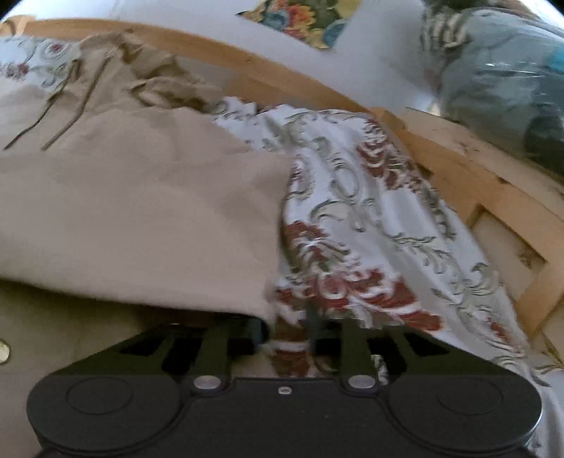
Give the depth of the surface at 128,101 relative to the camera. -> 26.6 centimetres
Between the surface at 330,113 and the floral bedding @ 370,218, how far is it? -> 25.9 centimetres
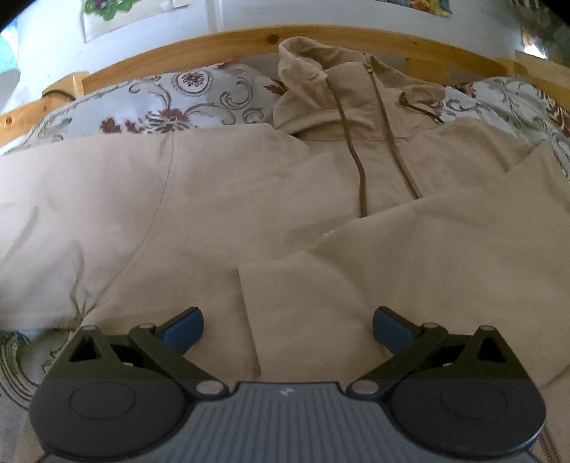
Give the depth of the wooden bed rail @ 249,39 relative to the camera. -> 37.1 centimetres
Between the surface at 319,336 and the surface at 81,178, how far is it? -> 24.4 centimetres
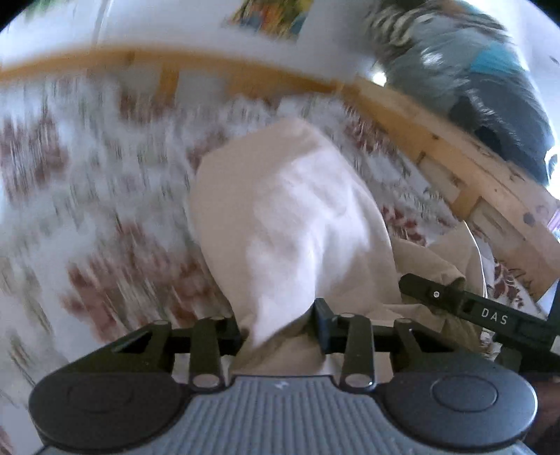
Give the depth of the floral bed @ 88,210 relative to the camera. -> 26.7 centimetres
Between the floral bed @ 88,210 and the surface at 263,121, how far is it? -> 41.0 centimetres
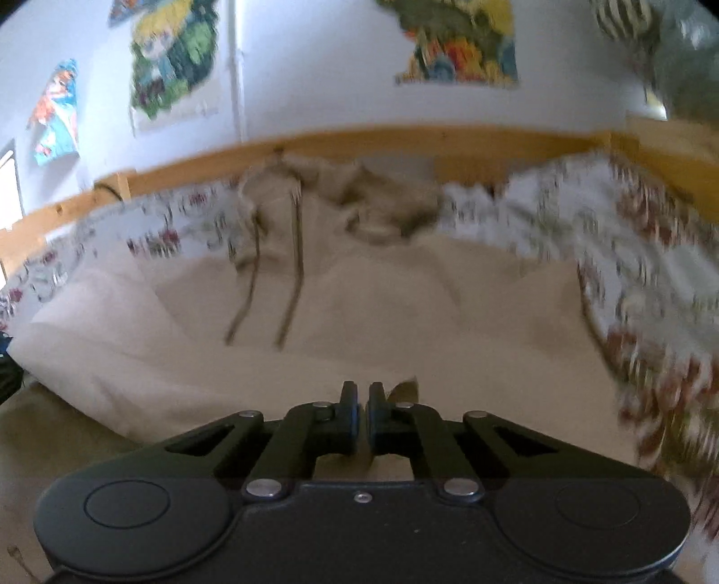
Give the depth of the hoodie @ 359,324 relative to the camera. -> 31.6 centimetres
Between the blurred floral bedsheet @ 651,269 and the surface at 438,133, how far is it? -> 39.3 centimetres
